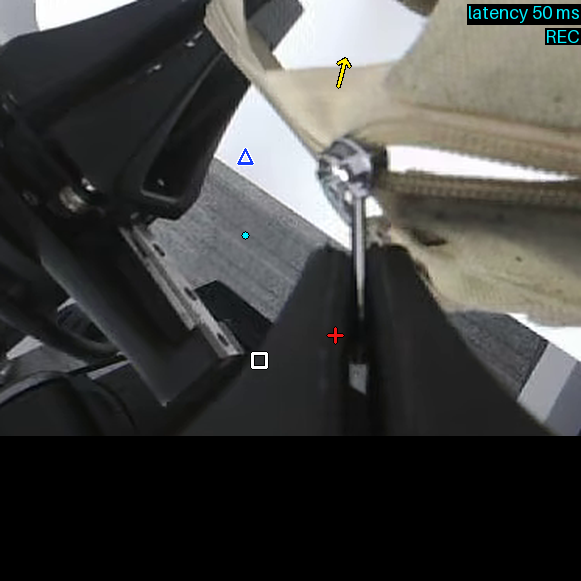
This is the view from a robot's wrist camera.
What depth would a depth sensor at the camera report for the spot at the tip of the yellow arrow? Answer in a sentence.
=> The spot at the tip of the yellow arrow has a depth from the camera of 421 mm.
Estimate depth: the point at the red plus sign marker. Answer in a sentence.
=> In camera coordinates, the point at the red plus sign marker has a depth of 92 mm.
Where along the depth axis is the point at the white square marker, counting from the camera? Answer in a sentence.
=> The point at the white square marker sits 88 mm from the camera.
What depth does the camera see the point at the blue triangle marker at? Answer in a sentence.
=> Measured from the camera, the point at the blue triangle marker is 520 mm away.
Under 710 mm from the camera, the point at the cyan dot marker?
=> No
